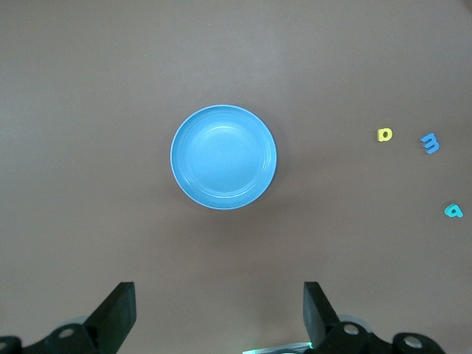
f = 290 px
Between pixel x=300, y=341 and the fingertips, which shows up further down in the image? Pixel x=300, y=341.
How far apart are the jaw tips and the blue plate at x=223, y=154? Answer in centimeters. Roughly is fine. 40 cm.
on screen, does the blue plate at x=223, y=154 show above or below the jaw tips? Above.
